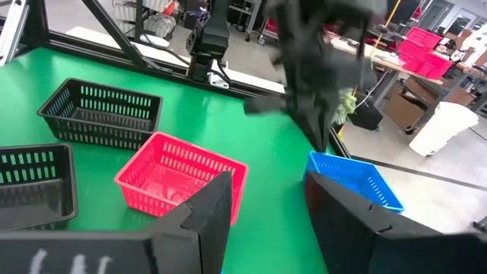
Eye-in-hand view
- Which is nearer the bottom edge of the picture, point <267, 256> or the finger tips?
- Point <267, 256>
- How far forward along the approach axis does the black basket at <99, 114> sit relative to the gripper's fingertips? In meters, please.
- 0.325 meters
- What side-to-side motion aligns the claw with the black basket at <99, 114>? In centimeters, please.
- 26.6 centimeters to the left
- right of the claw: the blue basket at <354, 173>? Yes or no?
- Yes
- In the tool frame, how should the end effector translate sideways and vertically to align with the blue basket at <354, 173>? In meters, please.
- 0.211 meters to the right; 0.184 meters down
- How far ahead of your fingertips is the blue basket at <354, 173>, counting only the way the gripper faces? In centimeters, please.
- 34.7 centimeters
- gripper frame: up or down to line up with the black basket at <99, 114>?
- Down
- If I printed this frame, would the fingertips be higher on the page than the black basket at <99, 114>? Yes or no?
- No
